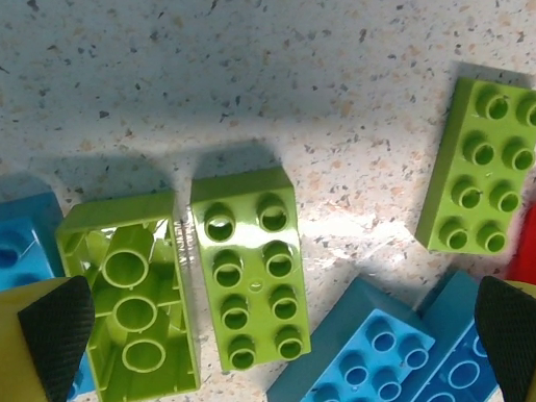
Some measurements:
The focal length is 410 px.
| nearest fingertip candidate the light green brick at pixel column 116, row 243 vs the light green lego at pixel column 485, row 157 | the light green brick |
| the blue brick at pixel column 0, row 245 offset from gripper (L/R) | left: 8 centimetres |
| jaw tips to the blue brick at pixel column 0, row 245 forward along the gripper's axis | 2 centimetres |
